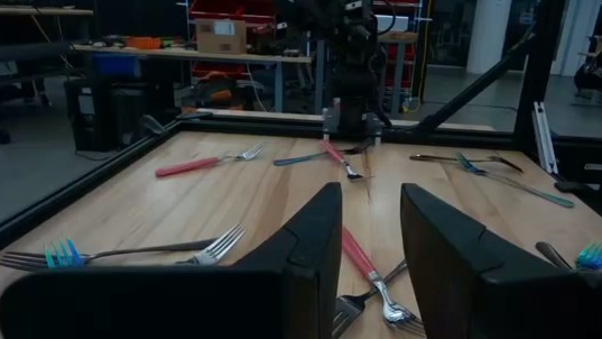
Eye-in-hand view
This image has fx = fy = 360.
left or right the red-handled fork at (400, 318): right
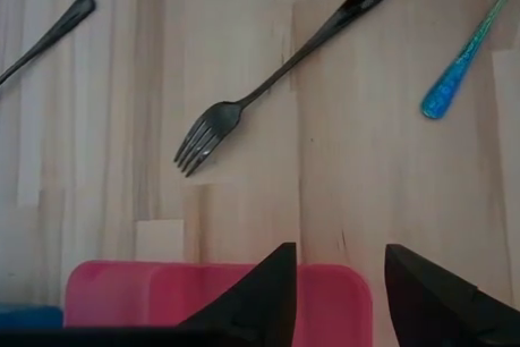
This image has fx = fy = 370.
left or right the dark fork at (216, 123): left
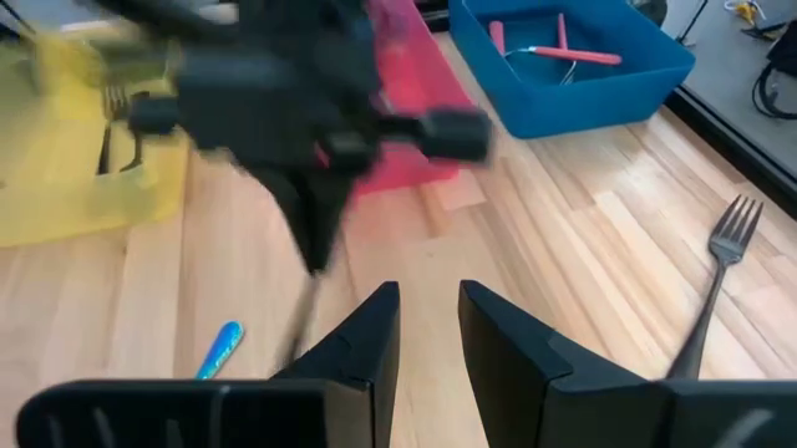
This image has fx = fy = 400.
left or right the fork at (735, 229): right
